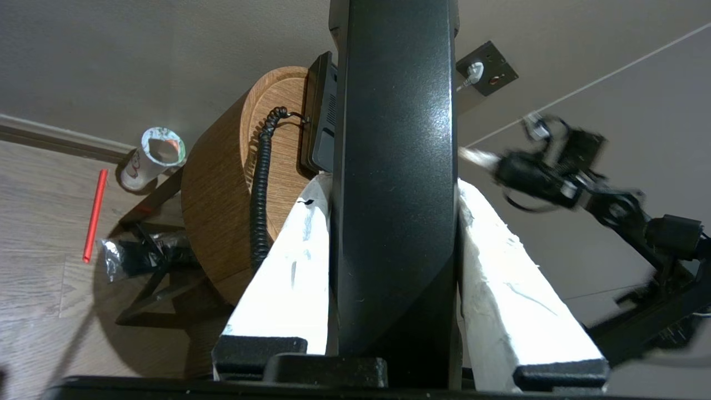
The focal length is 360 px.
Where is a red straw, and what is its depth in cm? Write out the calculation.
Pixel: (94, 214)
Endpoints: (85, 263), (104, 169)
Span in pixels = √((104 − 85)² + (263 − 169)²) = 96 px
True span ≈ 23.3 cm
Depth = focal length × true span / span in pixels = 360 × 23.3 / 96 = 87.4 cm
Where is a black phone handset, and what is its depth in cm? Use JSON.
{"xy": [395, 139], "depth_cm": 9.5}
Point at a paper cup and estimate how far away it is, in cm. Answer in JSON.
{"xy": [153, 159], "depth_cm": 79.9}
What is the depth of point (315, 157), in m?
0.474
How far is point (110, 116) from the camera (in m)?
0.750
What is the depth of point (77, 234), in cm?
79.1
